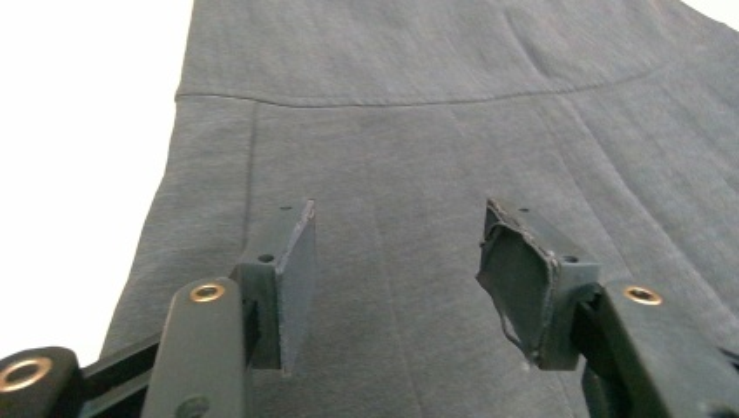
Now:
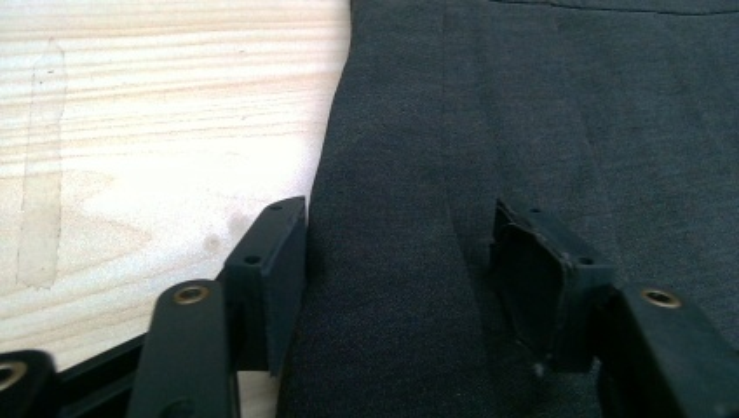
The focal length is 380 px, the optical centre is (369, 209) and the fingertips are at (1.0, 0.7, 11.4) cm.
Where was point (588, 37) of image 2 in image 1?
[387, 134]
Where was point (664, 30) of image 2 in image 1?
[453, 120]
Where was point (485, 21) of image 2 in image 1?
[294, 129]
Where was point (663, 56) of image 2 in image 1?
[449, 145]
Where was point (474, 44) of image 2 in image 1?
[283, 153]
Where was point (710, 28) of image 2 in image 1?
[493, 113]
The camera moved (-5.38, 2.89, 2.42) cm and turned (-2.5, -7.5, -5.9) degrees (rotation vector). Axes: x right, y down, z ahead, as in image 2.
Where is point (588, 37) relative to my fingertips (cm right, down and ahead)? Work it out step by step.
Same point in image 1: (387, 134)
Lens distortion: small
Corrected for the turn = (387, 134) rotated by (2.5, 7.5, 5.9) degrees = (447, 120)
Shift in x = 447 - 588 = -141 px
Pixels from centre = 447 - 369 = 78 px
Depth = (focal length × move right - pixels from centre × move ahead) / shift = (380 × (-5.38) - 78 × 2.42) / (-141) = (-2044.4 - 188.76) / (-141) = -2233.16 / (-141) = 15.8 cm
Right of the camera = (x - centre x) × depth / focal length = (588 - 369) × 15.8 / 380 = 9.1 cm
Down from the camera = (y - centre y) × depth / focal length = (37 - 209) × 15.8 / 380 = -7.2 cm
Offset = (right, down, depth) - fingertips = (9.1, -7.2, 15.8) - (1.0, 0.7, 11.4) = (8.1, -7.9, 4.4) cm
Between the fingers? no
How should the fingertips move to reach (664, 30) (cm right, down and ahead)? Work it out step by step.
Same point in image 1: (453, 120)
Lens distortion: small
Corrected for the turn = (453, 120) rotated by (2.5, 7.5, 5.9) degrees = (518, 111)
Shift in x = 518 - 664 = -146 px
Pixels from centre = 518 - 369 = 149 px
Depth = (focal length × move right - pixels from centre × move ahead) / shift = (380 × (-5.38) - 149 × 2.42) / (-146) = (-2044.4 - 360.58) / (-146) = -2404.98 / (-146) = 16.5 cm
Right of the camera ≈ 13.0 cm
Down from the camera ≈ -7.8 cm
Offset = (right, down, depth) - fingertips = (13.0, -7.8, 16.5) - (1.0, 0.7, 11.4) = (12.0, -8.5, 5.1) cm
Between the fingers? no
